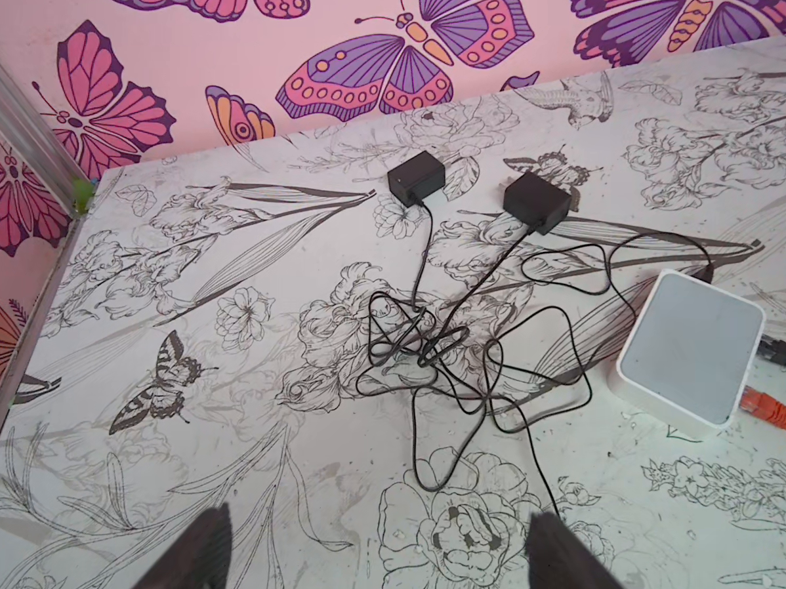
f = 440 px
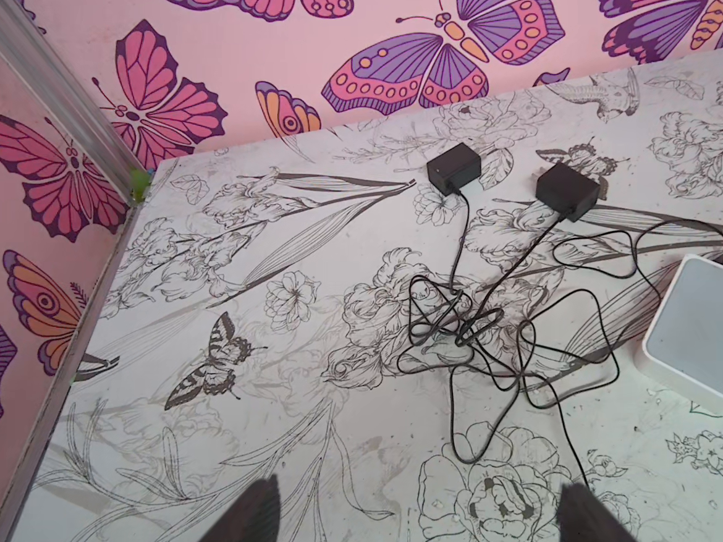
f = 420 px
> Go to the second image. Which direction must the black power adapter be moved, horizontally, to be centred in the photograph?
Left.
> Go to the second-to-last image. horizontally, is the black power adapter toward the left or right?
Right.
